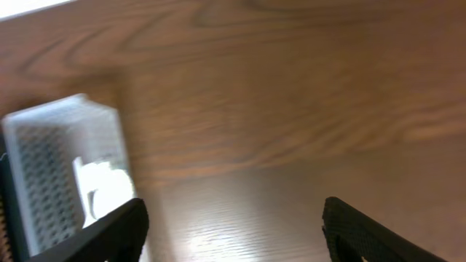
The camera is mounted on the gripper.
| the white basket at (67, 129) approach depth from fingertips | 298 mm |
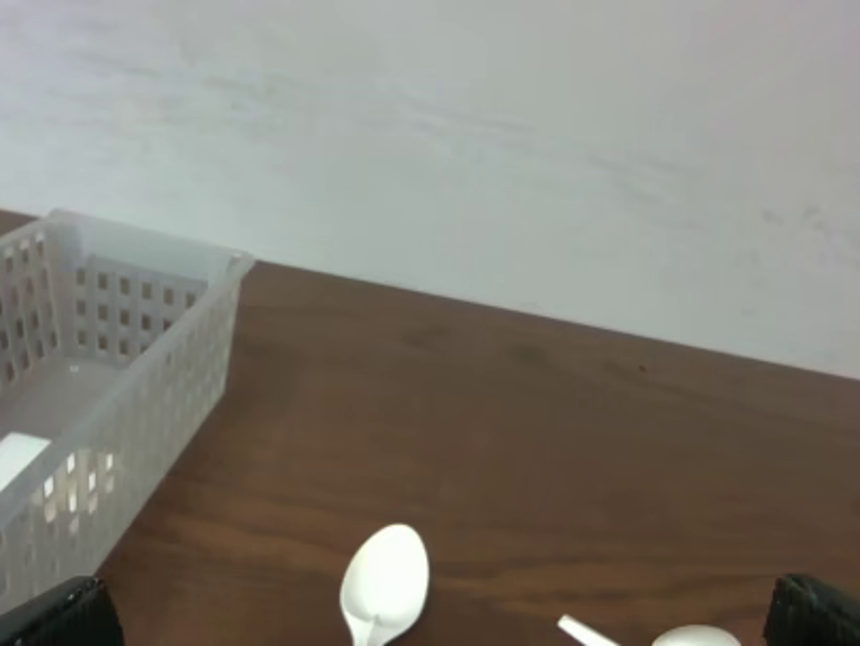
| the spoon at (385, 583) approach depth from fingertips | 178 mm |
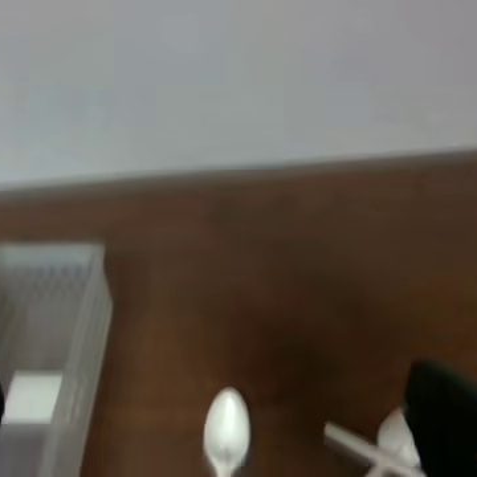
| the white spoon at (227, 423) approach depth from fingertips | 197 mm |
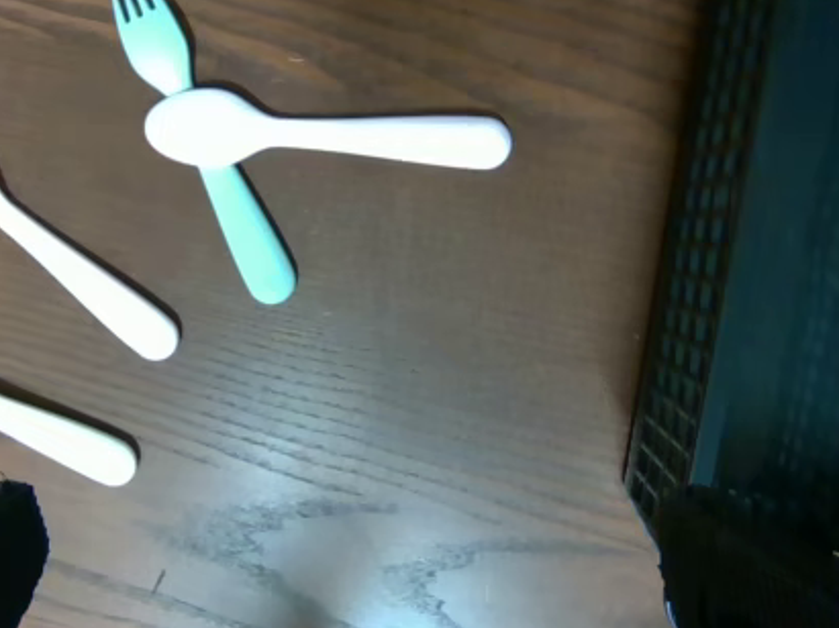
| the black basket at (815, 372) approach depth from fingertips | 168 mm |
